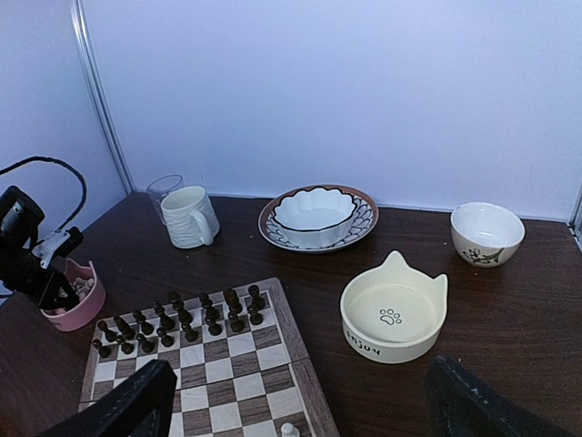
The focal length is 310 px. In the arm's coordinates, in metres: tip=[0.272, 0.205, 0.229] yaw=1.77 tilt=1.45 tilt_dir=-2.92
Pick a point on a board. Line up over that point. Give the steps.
Board: pixel (245, 382)
Where the gripper would land: below the image
Gap right in the image ≈ -0.087 m
Gap up in the image ≈ 0.107 m
Image right, in the arm's axes = (cos(yaw), sin(yaw)) = (cos(1.77), sin(1.77)) = (-0.198, 0.980)
Image up, in the arm's axes = (-sin(yaw), cos(yaw)) = (-0.980, -0.198)
Move = gap right × image right + gap up × image up = -0.087 × (-0.198, 0.980) + 0.107 × (-0.980, -0.198) = (-0.088, -0.106) m
New position = tip + move = (0.272, 0.205) + (-0.088, -0.106) = (0.184, 0.099) m
Distance to move = √((-0.088)² + (-0.106)²) = 0.138 m
Lined up before the move (within 0.02 m)? 0.138 ≥ 0.02, so no
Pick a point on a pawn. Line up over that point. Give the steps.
Pawn: pixel (104, 350)
Where the gripper would land: below the image
Gap right in the image ≈ -0.286 m
Gap up in the image ≈ 0.135 m
Image right, in the arm's axes = (cos(yaw), sin(yaw)) = (cos(1.77), sin(1.77)) = (-0.198, 0.980)
Image up, in the arm's axes = (-sin(yaw), cos(yaw)) = (-0.980, -0.198)
Move = gap right × image right + gap up × image up = -0.286 × (-0.198, 0.980) + 0.135 × (-0.980, -0.198) = (-0.076, -0.307) m
New position = tip + move = (0.272, 0.205) + (-0.076, -0.307) = (0.196, -0.102) m
Distance to move = √((-0.076)² + (-0.307)²) = 0.316 m
Lined up before the move (within 0.02 m)? 0.316 ≥ 0.02, so no
